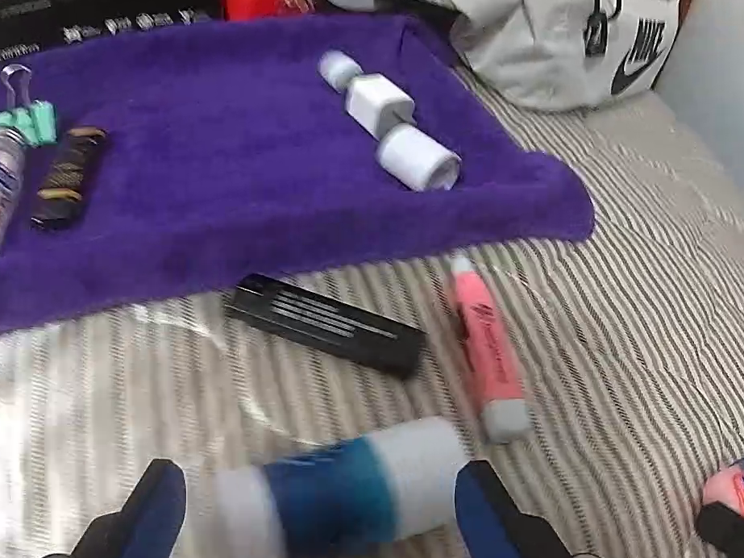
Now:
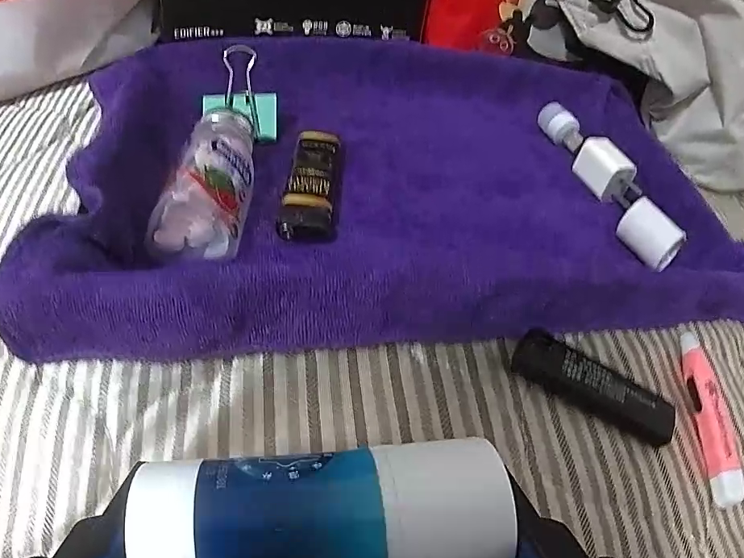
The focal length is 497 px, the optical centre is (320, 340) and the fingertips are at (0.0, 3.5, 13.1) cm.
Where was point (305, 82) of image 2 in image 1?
[93, 82]
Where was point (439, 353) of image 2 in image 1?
[159, 309]
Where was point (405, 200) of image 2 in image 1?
[156, 175]
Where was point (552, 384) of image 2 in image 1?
[267, 324]
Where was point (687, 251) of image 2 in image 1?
[474, 171]
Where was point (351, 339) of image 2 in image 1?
[75, 309]
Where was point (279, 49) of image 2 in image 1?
[66, 57]
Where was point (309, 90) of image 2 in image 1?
[97, 88]
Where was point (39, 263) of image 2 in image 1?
out of view
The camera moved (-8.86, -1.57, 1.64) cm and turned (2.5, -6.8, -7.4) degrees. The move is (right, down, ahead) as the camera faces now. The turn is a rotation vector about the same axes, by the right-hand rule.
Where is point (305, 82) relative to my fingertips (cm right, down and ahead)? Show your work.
In image 1: (93, 82)
Lens distortion: too large to triangulate
Depth ≈ 28.4 cm
Right of the camera ≈ -1.0 cm
Down from the camera ≈ -16.3 cm
From the fingertips = (right, down, depth) - fingertips = (-1.0, -16.3, 28.4) - (0.0, 3.5, 13.1) = (-1.0, -19.8, 15.3) cm
Is that point where the fingertips would close? no
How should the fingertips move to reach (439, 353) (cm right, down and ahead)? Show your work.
In image 1: (159, 309)
Lens distortion: small
Without the rotation = (159, 309) rotated by (-2.5, 6.8, 7.4) degrees = (226, 315)
Parallax in x = 226 - 439 = -213 px
Pixels from centre = 226 - 320 = -94 px
Depth = (focal length * move right - pixels from centre * move ahead) / parallax = (497 * (-8.86) - (-94) * 1.64) / (-213) = (-4403.42 - (-154.16)) / (-213) = -4249.26 / (-213) = 19.9 cm
Right of the camera = (x - centre x) * depth / focal length = (439 - 320) * 19.9 / 497 = 4.8 cm
Down from the camera = (y - centre y) * depth / focal length = (353 - 340) * 19.9 / 497 = 0.5 cm
From the fingertips = (right, down, depth) - fingertips = (4.8, 0.5, 19.9) - (0.0, 3.5, 13.1) = (4.8, -3.0, 6.8) cm
Is that point where the fingertips would close? no
